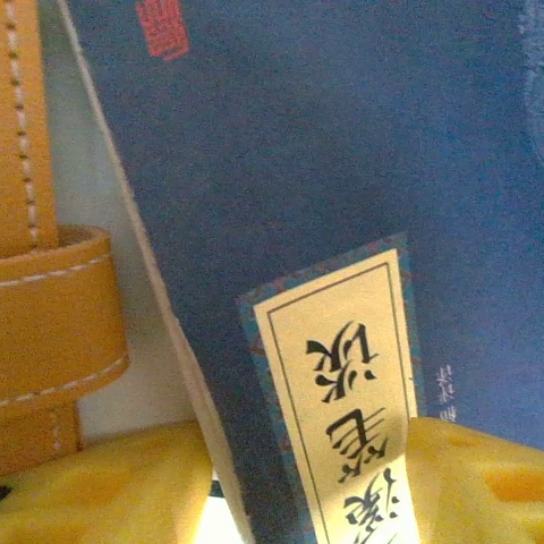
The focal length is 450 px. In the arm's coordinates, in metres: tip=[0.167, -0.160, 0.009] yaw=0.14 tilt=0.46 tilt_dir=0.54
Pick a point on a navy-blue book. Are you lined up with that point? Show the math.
Navy-blue book: at (388, 170)
Where the gripper would land: (301, 437)
Error right in the image ≈ 0.011 m
Error up in the image ≈ 0.055 m
Image right, in the arm's axes = (cos(yaw), sin(yaw)) = (cos(0.14), sin(0.14)) = (0.990, 0.140)
Image up, in the arm's axes = (-sin(yaw), cos(yaw)) = (-0.140, 0.990)
Move = error right · image right + error up · image up = 0.011 · (0.990, 0.140) + 0.055 · (-0.140, 0.990) = (0.003, 0.056) m
Goal = tip + move = (0.167, -0.160) + (0.003, 0.056) = (0.170, -0.104) m
Distance to move = √(0.003² + 0.056²) = 0.056 m
Lined up (within 0.02 m)? 0.056 ≥ 0.02, so no
